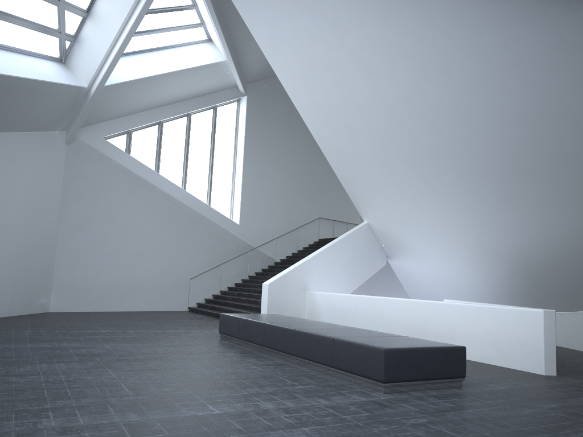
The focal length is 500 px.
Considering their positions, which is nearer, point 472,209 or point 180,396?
point 180,396

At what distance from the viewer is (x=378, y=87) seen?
1173 cm

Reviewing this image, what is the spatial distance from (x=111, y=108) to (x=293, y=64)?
7320mm

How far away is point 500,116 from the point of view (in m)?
9.50

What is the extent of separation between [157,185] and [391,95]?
1084 cm

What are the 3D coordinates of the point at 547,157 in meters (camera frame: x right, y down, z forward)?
(4.78, -1.13, 9.40)

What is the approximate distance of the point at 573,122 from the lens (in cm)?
835

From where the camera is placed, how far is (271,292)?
562 inches

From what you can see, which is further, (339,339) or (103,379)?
(339,339)

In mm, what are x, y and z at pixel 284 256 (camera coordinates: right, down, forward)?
(-310, 1793, 23915)

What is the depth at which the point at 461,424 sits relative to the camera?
5.13 metres

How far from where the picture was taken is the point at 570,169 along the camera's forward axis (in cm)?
921

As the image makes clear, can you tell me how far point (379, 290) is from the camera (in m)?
26.1

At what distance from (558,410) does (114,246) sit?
15353mm

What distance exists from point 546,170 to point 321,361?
5.78 metres

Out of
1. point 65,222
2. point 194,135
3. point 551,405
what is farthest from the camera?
point 194,135

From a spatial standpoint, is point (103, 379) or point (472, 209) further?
point (472, 209)

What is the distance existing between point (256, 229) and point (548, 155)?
1493 cm

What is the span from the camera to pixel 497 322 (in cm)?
941

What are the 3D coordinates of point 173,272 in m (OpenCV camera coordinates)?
(-4.57, 2.11, 19.63)

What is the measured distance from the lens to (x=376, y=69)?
11.2 m

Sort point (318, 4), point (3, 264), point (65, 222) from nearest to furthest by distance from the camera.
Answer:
point (318, 4) → point (3, 264) → point (65, 222)

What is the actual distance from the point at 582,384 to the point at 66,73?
1495 centimetres
